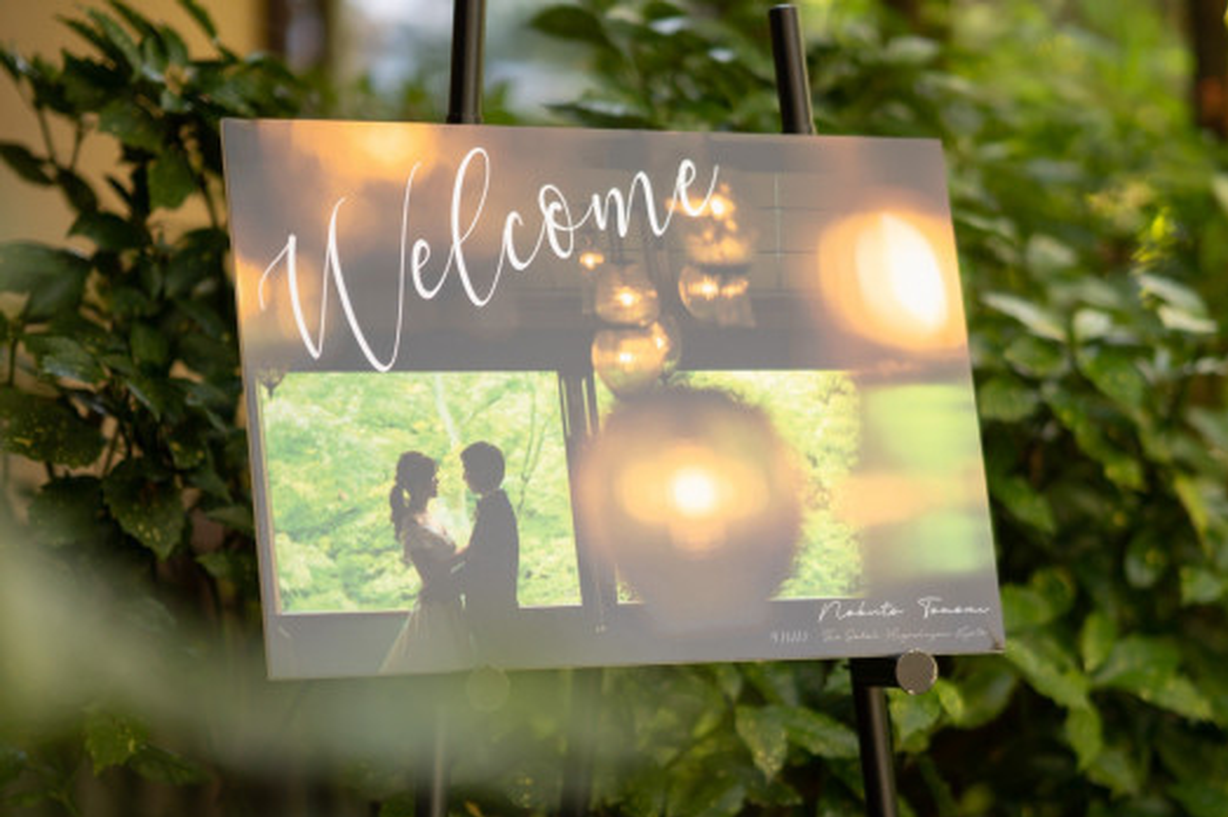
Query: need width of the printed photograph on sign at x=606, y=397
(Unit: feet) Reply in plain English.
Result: The real width of the printed photograph on sign at x=606, y=397 is roughly 1.9 ft.
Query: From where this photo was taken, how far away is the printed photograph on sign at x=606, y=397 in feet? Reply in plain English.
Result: The printed photograph on sign at x=606, y=397 sits 5.4 ft from the camera.
